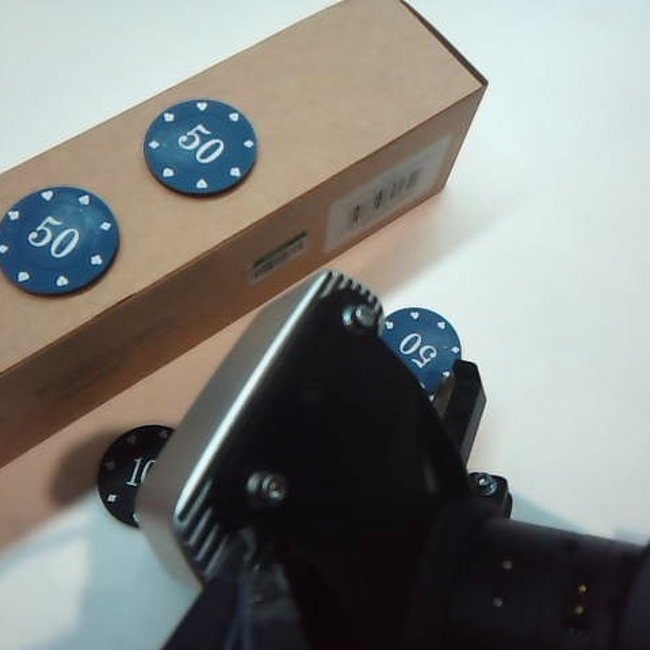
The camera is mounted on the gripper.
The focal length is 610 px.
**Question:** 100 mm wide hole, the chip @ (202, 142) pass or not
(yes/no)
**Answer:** Yes

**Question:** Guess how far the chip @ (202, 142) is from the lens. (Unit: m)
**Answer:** Approx. 0.214 m

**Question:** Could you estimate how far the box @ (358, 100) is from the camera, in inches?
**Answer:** Approx. 8.9 in

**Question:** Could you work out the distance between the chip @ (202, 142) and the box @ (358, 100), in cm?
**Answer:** Approx. 6.0 cm

